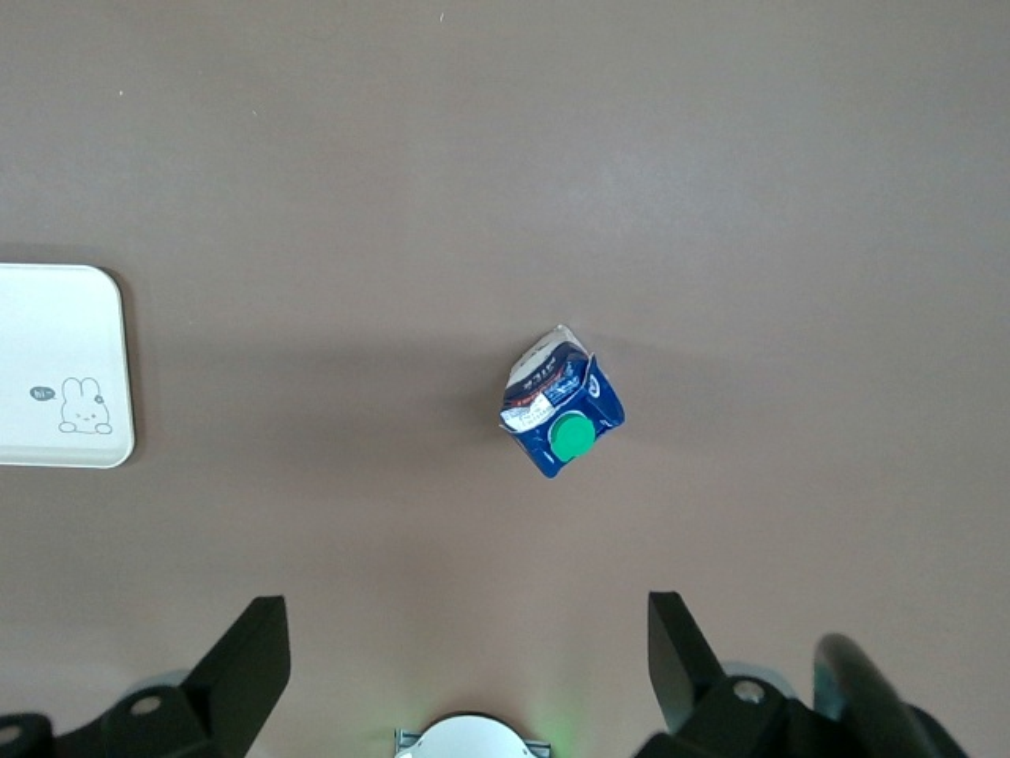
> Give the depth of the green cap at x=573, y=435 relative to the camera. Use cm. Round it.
44
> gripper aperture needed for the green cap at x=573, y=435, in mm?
34
